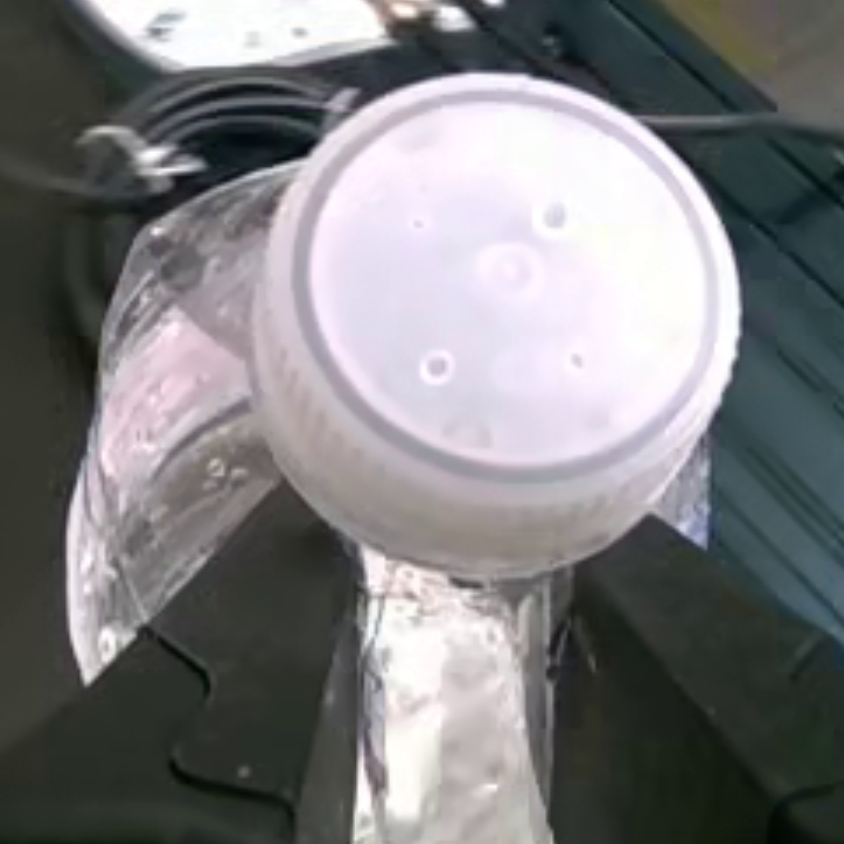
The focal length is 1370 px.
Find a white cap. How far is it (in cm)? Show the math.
Pixel: (495, 334)
Endpoints: (427, 561), (562, 90)
Span in pixels = sqrt((562 - 427)^2 + (561 - 90)^2) = 490 px
Physical span ≈ 3.0 cm
Depth = focal length * physical span / span in pixels = 1370 * 3.0 / 490 = 8.4 cm
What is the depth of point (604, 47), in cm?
62.1
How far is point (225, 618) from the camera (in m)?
0.075
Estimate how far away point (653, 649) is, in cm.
7.2
